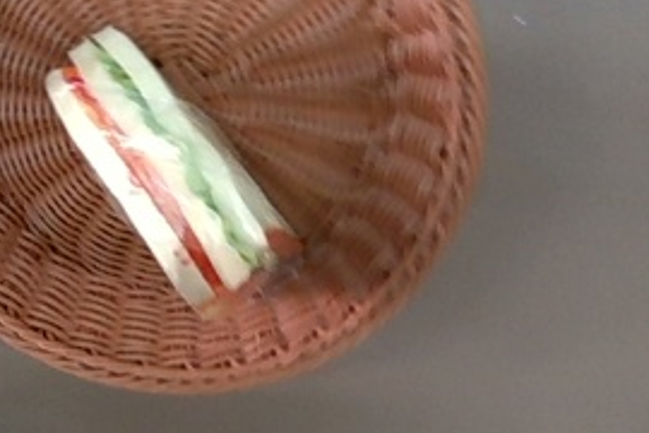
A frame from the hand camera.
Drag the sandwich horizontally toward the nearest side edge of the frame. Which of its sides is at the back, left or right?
right
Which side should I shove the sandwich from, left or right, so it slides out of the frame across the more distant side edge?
left
